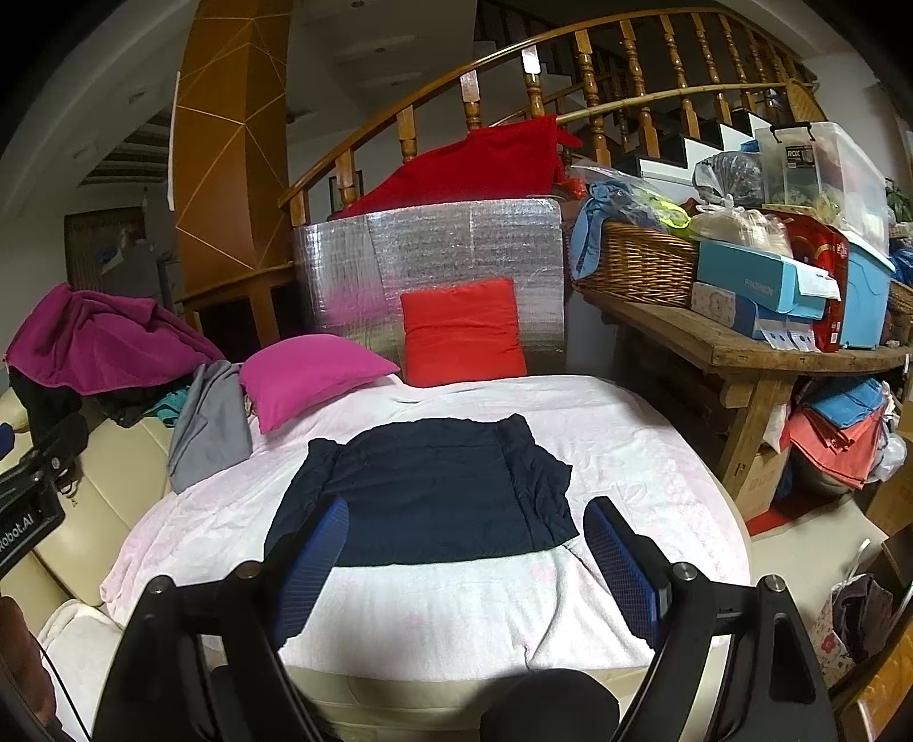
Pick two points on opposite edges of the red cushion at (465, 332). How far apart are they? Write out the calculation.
Physical size ≈ 40.6 cm
Endpoints: (405, 339), (518, 326)
Apparent size = √((518 − 405)² + (339 − 326)²) = 114 px
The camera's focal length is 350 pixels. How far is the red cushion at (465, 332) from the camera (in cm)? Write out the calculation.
Distance = focal length × physical size / apparent size = 350 × 40.6 / 114 = 124.6 cm
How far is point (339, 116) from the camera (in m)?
3.15
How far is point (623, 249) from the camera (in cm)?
80.7
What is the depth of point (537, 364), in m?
1.40
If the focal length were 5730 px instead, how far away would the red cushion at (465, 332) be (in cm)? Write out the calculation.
Distance = focal length × physical size / apparent size = 5730 × 40.6 / 114 = 2040.7 cm
